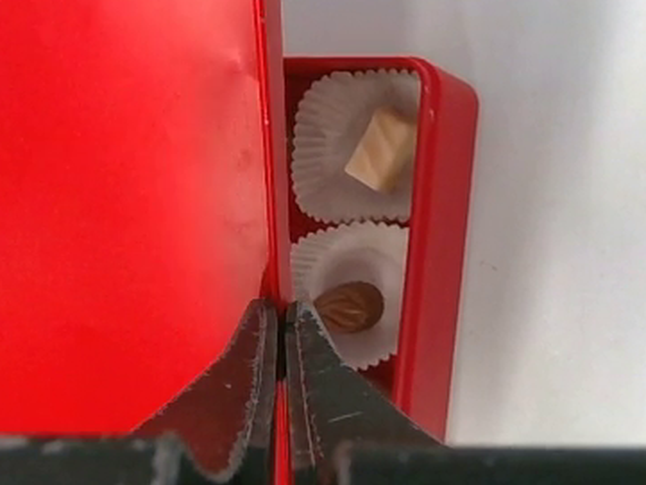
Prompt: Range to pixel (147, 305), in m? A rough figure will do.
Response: 0.17 m

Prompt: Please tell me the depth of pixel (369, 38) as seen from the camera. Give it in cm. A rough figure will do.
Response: 33 cm

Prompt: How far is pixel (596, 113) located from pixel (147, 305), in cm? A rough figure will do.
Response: 21 cm

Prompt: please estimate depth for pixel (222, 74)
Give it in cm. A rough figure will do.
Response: 14 cm

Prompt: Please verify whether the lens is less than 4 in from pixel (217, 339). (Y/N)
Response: N

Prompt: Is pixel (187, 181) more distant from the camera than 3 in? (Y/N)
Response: Y

